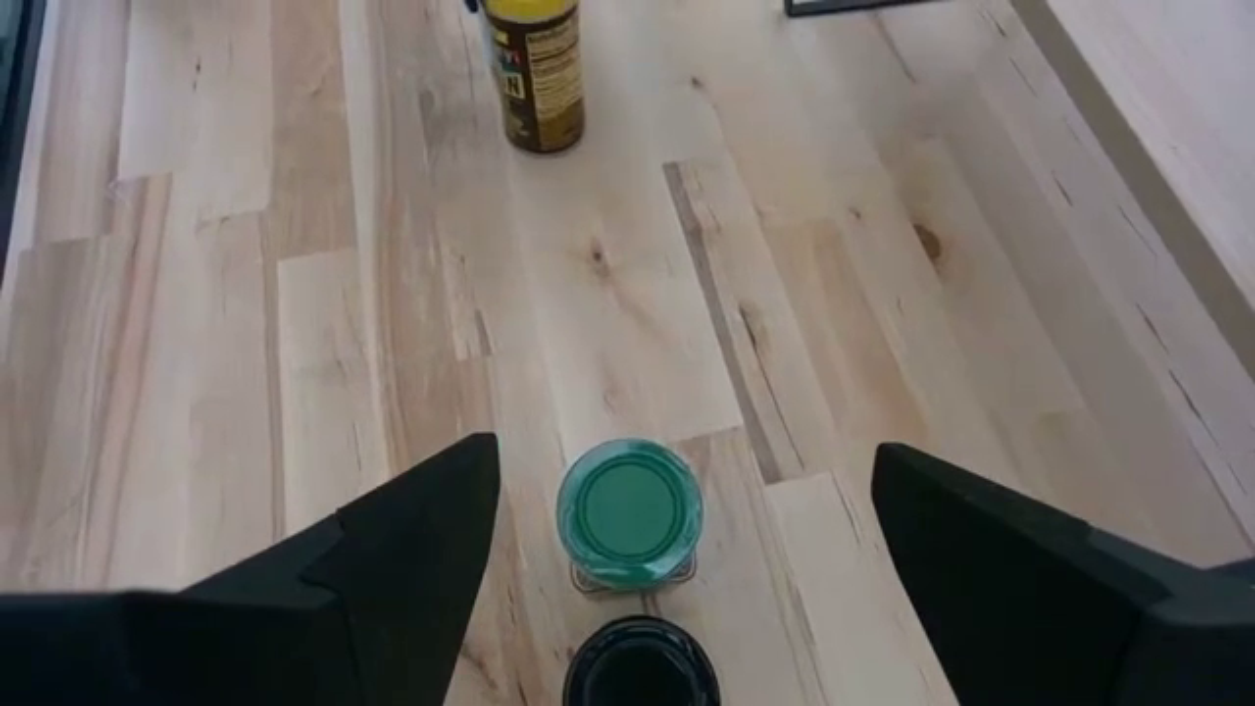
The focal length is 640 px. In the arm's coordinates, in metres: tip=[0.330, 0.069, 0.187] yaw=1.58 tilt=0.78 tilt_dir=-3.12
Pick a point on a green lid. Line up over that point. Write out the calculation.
Green lid: at (630, 499)
Going straight down, the gripper lands at: (669, 541)
Error right in the image ≈ -0.012 m
Error up in the image ≈ 0.013 m
Image right, in the arm's axes = (cos(yaw), sin(yaw)) = (cos(1.58), sin(1.58)) = (-0.009, 1.000)
Image up, in the arm's axes = (-sin(yaw), cos(yaw)) = (-1.000, -0.009)
Move = error right * image right + error up * image up = -0.012 * (-0.009, 1.000) + 0.013 * (-1.000, -0.009) = (-0.013, -0.012) m
New position = tip + move = (0.330, 0.069) + (-0.013, -0.012) = (0.317, 0.057) m
Distance to move = sqrt((-0.013)^2 + (-0.012)^2) = 0.018 m
Already lined up (within 0.02 m)? 0.018 < 0.02, so yes
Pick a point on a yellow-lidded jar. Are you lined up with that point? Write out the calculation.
Yellow-lidded jar: at (546, 85)
Going straight down, the gripper lands at: (669, 541)
Error right in the image ≈ -0.057 m
Error up in the image ≈ 0.235 m
Image right, in the arm's axes = (cos(yaw), sin(yaw)) = (cos(1.58), sin(1.58)) = (-0.009, 1.000)
Image up, in the arm's axes = (-sin(yaw), cos(yaw)) = (-1.000, -0.009)
Move = error right * image right + error up * image up = -0.057 * (-0.009, 1.000) + 0.235 * (-1.000, -0.009) = (-0.234, -0.059) m
New position = tip + move = (0.330, 0.069) + (-0.234, -0.059) = (0.096, 0.010) m
Distance to move = sqrt((-0.234)^2 + (-0.059)^2) = 0.241 m
Lined up (within 0.02 m)? 0.241 >= 0.02, so no
